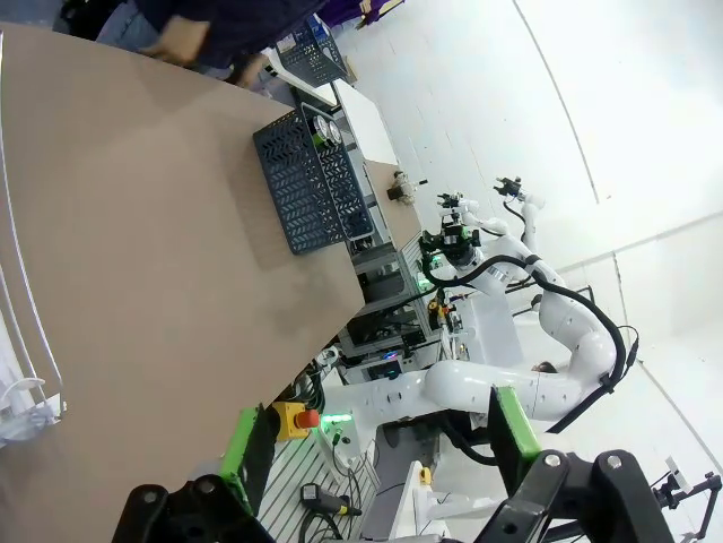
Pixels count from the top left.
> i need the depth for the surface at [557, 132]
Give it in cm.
340.9 cm
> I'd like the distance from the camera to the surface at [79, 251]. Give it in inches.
14.0 in
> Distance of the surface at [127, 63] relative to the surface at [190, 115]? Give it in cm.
15.4 cm
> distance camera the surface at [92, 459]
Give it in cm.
30.3 cm
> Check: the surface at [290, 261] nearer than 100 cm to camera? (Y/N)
Y
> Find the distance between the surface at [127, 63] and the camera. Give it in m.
0.468 m
